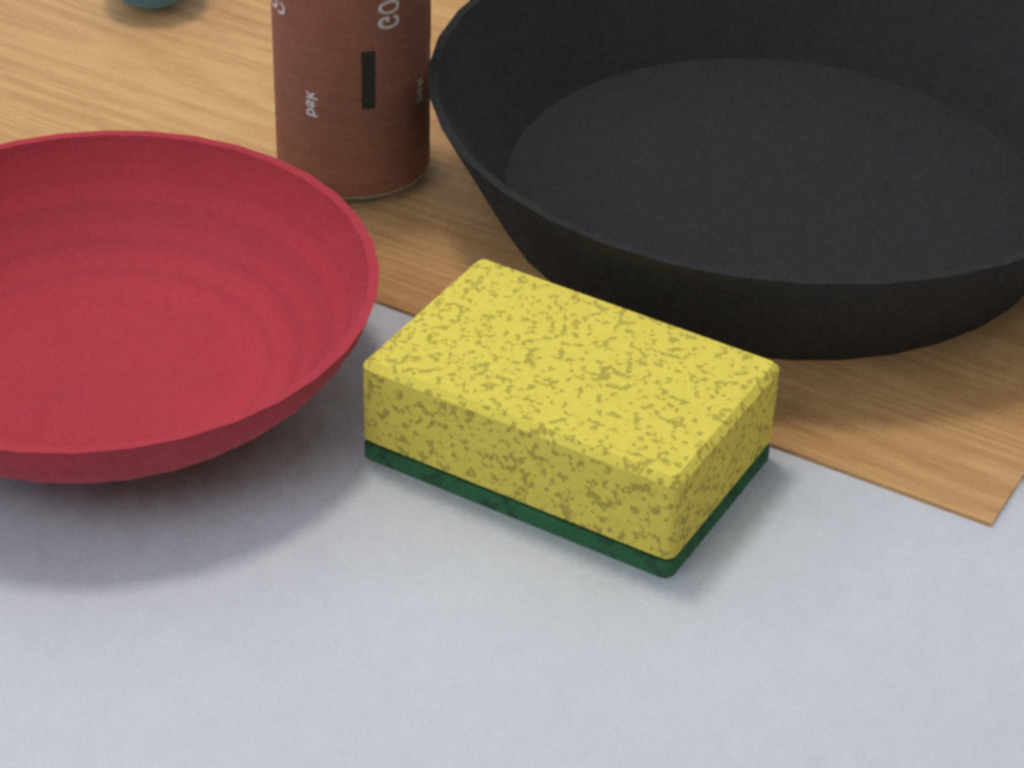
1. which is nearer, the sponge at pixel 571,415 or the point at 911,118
sponge at pixel 571,415
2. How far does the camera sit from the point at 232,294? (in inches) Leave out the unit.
27.7
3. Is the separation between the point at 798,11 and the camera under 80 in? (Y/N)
Y
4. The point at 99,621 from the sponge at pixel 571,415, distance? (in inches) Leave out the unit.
5.5
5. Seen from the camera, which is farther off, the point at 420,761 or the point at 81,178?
point at 81,178
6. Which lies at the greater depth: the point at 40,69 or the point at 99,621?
point at 40,69
